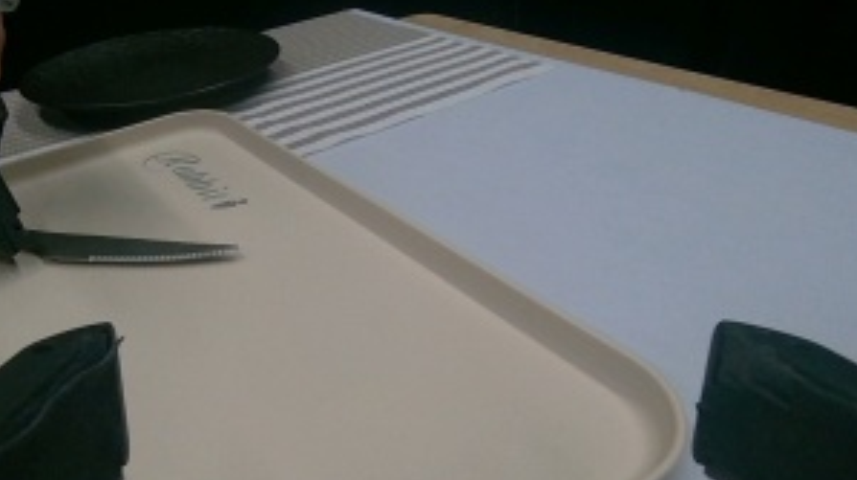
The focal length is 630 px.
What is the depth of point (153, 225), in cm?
33.2
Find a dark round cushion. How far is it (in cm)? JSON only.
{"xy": [153, 61], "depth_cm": 55.0}
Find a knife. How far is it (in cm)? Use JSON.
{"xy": [116, 251], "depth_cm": 30.7}
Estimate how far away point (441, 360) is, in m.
0.234
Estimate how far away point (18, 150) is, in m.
0.436
